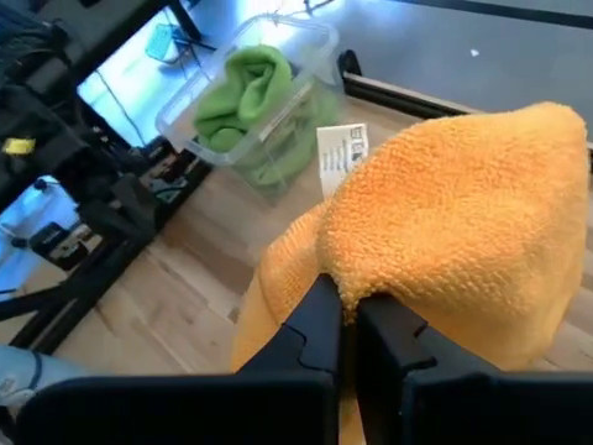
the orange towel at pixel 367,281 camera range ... 9.1 cm
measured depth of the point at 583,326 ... 40.1 cm
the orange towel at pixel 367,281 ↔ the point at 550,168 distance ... 6.6 cm
